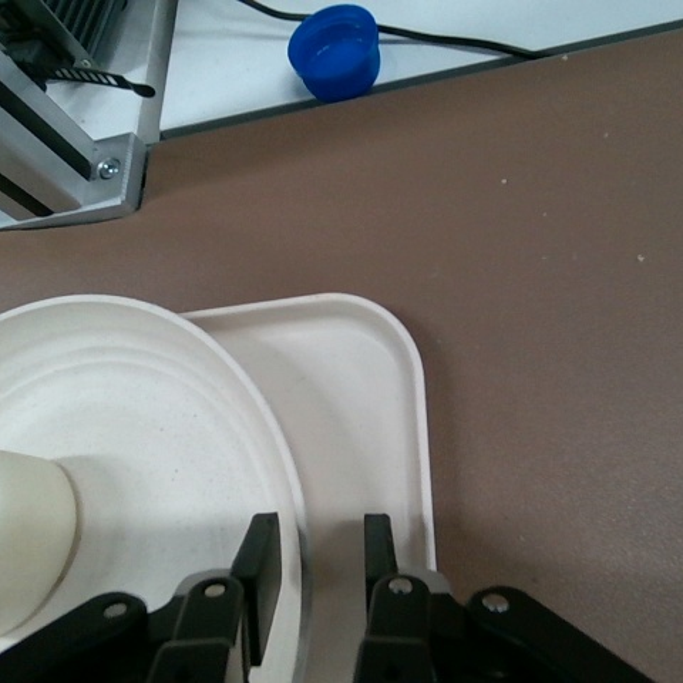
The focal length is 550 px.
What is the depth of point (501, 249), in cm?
20.0
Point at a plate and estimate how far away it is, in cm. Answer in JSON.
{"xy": [111, 387], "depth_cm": 20.4}
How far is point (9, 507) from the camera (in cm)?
16.4
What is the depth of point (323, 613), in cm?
16.7
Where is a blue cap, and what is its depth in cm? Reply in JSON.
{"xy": [332, 50], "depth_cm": 25.3}
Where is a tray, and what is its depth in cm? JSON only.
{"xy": [335, 366], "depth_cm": 19.6}
